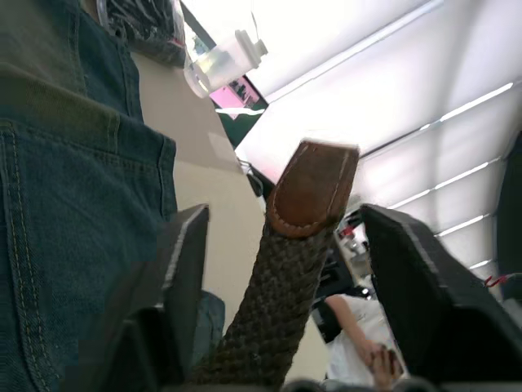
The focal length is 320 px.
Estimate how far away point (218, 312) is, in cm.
29.4
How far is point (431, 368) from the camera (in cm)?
6.5
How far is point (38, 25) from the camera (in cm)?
25.6
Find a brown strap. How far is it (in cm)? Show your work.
Pixel: (308, 198)
Edges: (279, 179), (347, 199)
Span in pixels = √((347 − 279)² + (199 − 179)²) = 71 px
True span ≈ 2.1 cm
Depth = focal length × true span ÷ span in pixels = 320 × 2.1 ÷ 71 = 9.5 cm
